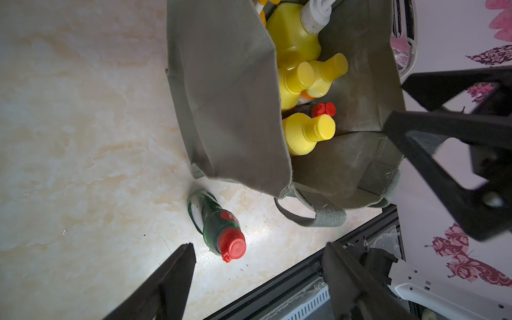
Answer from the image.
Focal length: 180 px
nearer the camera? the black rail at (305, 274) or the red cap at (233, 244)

The red cap is nearer.

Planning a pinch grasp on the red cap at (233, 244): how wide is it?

3.1 centimeters wide.

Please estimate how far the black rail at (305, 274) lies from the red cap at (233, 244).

Around 39.1 centimeters, point to point.

